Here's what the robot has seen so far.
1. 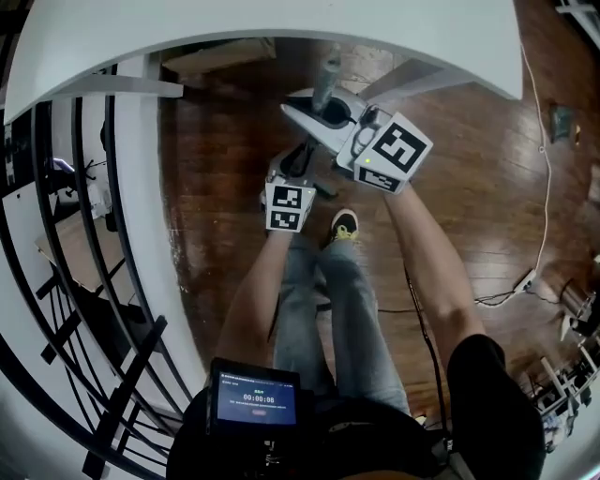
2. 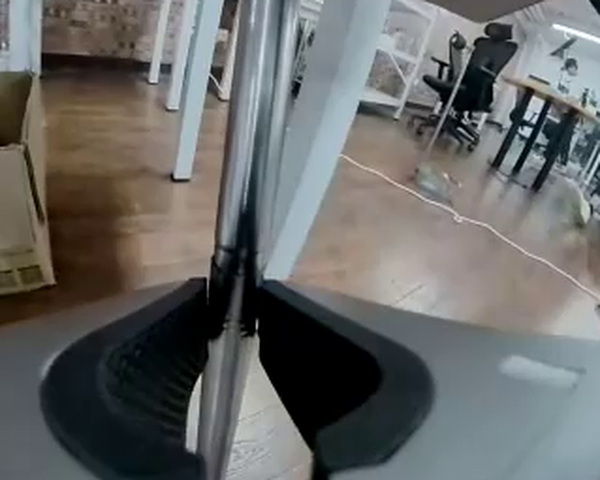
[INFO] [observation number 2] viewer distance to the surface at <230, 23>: 154 cm
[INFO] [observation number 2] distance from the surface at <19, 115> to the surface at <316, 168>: 68 cm
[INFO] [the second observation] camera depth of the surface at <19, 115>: 40 cm
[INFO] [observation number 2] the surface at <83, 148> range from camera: 69 cm
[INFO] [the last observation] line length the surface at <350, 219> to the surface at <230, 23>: 166 cm
